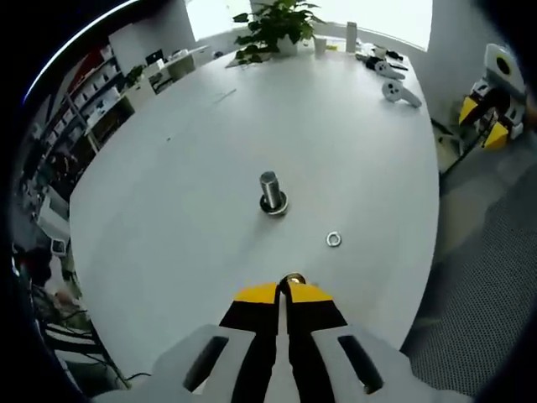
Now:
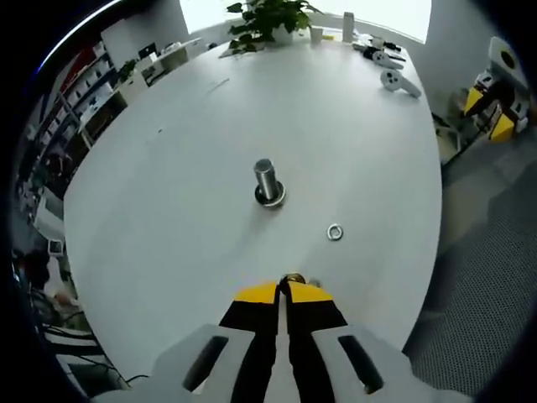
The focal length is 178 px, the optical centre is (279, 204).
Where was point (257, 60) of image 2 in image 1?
[263, 70]
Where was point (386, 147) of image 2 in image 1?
[386, 157]
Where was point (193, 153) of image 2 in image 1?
[201, 161]
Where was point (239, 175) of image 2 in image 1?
[245, 184]
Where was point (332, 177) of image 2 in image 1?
[333, 187]
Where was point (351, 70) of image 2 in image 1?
[355, 80]
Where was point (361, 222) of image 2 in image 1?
[360, 229]
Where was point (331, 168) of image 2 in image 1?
[332, 178]
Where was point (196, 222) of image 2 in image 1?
[203, 228]
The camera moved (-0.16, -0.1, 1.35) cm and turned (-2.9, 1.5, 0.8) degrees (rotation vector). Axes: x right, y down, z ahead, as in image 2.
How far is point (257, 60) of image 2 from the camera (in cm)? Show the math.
Match in image 1: (263, 70)
Lens distortion: too large to triangulate
Estimated depth ≈ 49.5 cm
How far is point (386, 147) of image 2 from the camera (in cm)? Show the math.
Match in image 1: (386, 157)
Lens distortion: too large to triangulate
Estimated depth ≈ 25.2 cm
